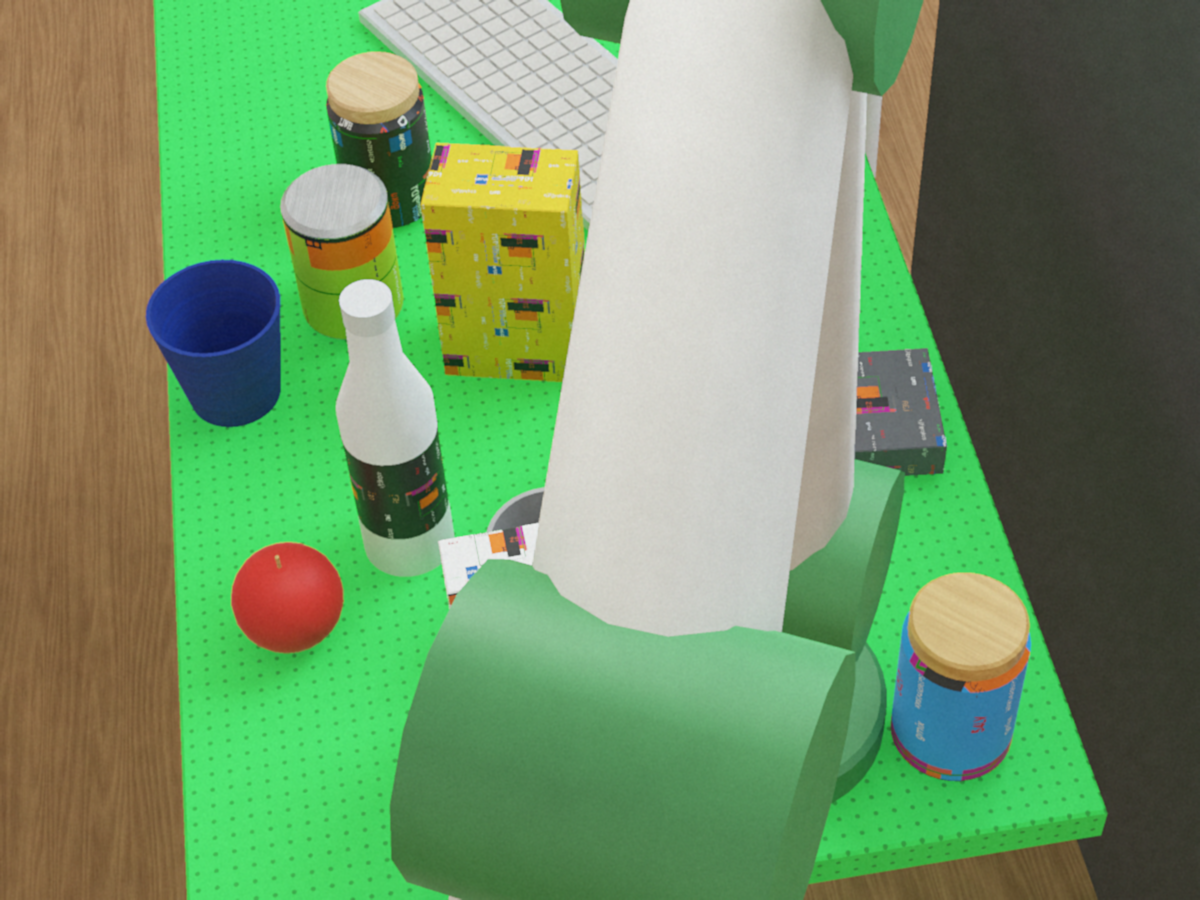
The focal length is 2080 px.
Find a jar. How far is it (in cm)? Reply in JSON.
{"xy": [960, 676], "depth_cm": 116.1}
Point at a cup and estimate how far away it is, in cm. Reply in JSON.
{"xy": [218, 323], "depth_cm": 146.5}
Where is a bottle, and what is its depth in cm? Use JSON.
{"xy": [390, 440], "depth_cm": 125.6}
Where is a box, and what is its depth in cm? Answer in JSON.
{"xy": [899, 412], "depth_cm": 139.6}
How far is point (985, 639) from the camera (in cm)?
116.5
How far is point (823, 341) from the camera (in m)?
0.93
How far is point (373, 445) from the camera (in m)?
1.26
